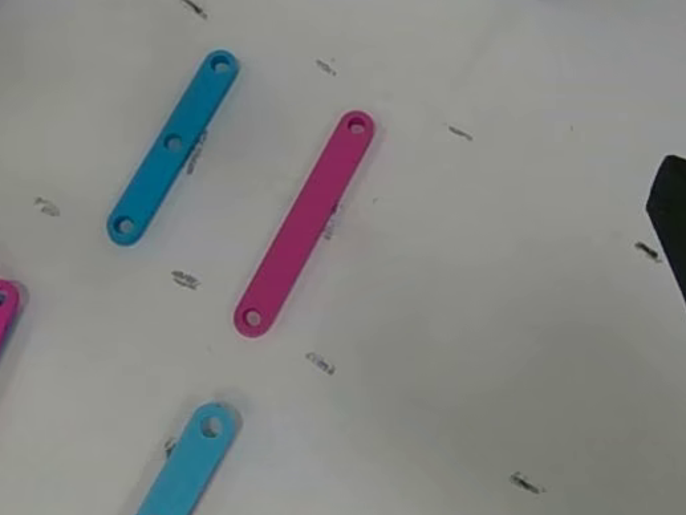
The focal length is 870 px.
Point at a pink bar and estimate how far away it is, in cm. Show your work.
Location: (343, 154)
Edges: (243, 335), (365, 113)
Apparent size = sqrt((365 - 243)**2 + (335 - 113)**2) = 253 px
Real size ~ 13.1 cm
Distance = focal length * real size / apparent size = 870 * 13.1 / 253 = 45.0 cm
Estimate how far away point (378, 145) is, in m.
0.443
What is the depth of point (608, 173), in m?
0.429
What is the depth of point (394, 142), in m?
0.443
